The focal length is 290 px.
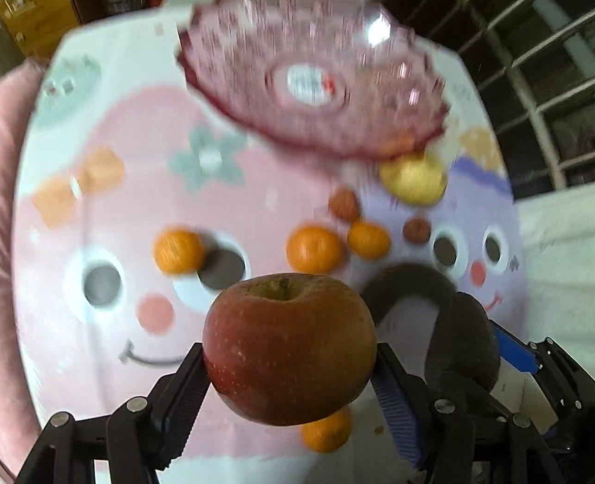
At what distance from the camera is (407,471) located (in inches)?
9.70

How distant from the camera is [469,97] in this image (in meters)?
0.381

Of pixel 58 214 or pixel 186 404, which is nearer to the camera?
pixel 186 404

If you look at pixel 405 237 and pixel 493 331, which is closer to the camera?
pixel 493 331

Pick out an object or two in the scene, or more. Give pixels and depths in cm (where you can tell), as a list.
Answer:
- small orange (326, 430): 20.2 cm
- pink glass bowl (312, 82)
- red apple (289, 347): 7.9 cm

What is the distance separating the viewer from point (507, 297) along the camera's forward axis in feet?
1.067

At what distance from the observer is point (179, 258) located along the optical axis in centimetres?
20.1

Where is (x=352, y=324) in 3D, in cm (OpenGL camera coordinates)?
(1.8, -2.7, -9.0)

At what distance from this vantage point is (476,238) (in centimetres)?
32.1

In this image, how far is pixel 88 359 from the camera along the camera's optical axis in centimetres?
19.1

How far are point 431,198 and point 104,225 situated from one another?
306 mm

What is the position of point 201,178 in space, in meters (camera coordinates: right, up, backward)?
(-0.086, 0.059, -0.246)

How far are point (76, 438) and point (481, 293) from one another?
0.400 meters

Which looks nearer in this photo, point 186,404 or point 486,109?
point 186,404

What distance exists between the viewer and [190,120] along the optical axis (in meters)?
0.253

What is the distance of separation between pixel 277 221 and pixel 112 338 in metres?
0.183

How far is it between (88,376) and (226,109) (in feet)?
0.844

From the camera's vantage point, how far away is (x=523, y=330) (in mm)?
330
